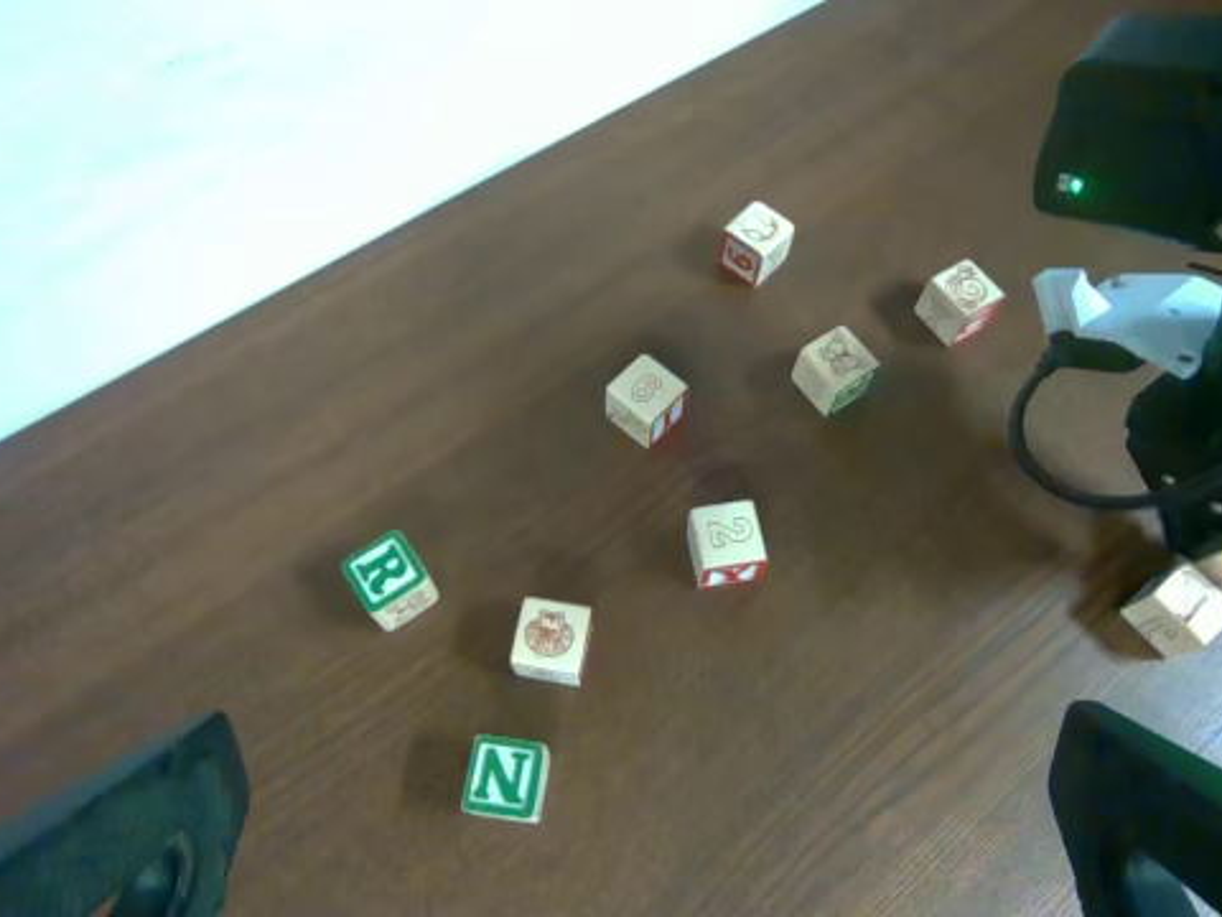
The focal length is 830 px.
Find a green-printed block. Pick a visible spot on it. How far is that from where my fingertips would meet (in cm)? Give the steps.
Where the fingertips would meet: at (646, 752), depth ≈ 9.5 cm
Green-printed block: at (507, 778), depth ≈ 33.5 cm
Ahead = object depth - fingertip depth = 33.5 - 9.5 = 24.0 cm
Right of the fingertips ≈ -5.9 cm
Down from the fingertips ≈ 9.6 cm
Distance = √(ahead² + right² + down²) = √(24.0² + (-5.9)² + 9.6²) = 26.5 cm
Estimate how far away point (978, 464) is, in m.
0.443
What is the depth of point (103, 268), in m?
0.396
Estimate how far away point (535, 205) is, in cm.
51.3
